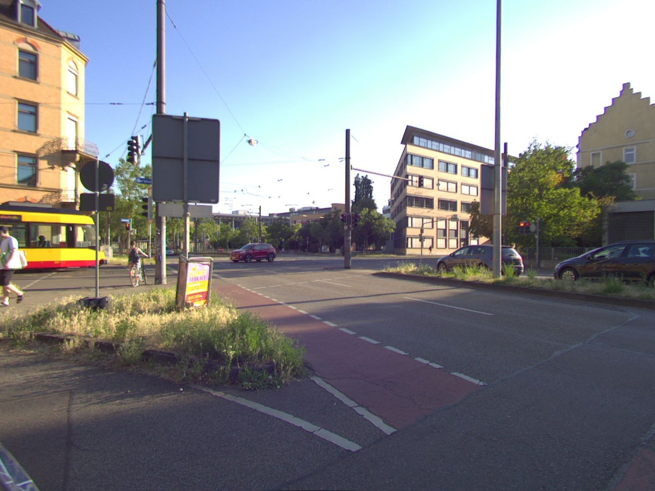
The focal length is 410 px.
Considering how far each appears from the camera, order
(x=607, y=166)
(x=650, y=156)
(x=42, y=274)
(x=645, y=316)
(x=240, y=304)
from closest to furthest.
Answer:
(x=645, y=316) < (x=240, y=304) < (x=42, y=274) < (x=607, y=166) < (x=650, y=156)

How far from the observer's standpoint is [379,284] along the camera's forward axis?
14.2 meters

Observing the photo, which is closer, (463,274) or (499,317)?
(499,317)

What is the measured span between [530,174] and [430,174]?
4377 cm

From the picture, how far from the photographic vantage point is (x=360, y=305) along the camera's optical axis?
9.41 meters

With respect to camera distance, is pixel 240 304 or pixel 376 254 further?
pixel 376 254

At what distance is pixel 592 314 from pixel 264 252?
30.2m

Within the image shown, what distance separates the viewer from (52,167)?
2694 centimetres

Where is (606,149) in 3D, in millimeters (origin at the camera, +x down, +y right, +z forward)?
(-12958, 38838, 58051)

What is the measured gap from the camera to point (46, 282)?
1540 cm

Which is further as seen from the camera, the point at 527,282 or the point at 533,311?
the point at 527,282

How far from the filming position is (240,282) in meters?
15.6

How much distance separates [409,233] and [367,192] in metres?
12.4

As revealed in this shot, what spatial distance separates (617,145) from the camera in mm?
56974

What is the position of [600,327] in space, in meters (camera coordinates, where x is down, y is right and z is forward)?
(1.30, 4.45, 6.80)

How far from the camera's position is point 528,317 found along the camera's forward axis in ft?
25.1

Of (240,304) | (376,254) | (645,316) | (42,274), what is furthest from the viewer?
(376,254)

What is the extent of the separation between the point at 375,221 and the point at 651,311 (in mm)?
59725

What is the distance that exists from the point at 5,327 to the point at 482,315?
27.1 feet

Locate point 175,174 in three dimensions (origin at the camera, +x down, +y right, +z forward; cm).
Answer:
(-132, -292, 776)

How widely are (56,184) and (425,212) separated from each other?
58443mm

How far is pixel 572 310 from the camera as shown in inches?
332

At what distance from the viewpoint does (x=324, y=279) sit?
1612cm
